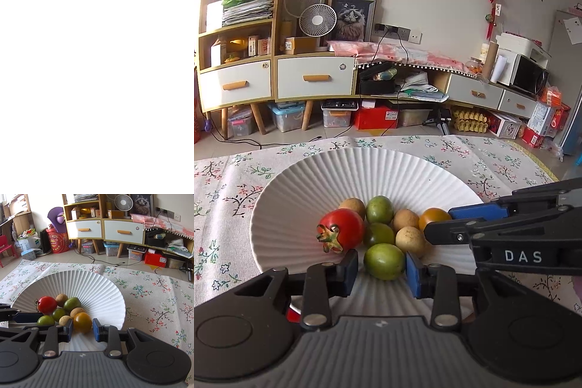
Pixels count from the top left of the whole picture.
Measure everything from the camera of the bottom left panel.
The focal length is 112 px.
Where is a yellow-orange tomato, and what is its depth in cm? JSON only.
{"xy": [83, 322], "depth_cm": 15.6}
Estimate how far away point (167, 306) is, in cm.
19.1
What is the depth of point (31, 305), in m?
0.21
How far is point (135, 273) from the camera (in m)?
0.28
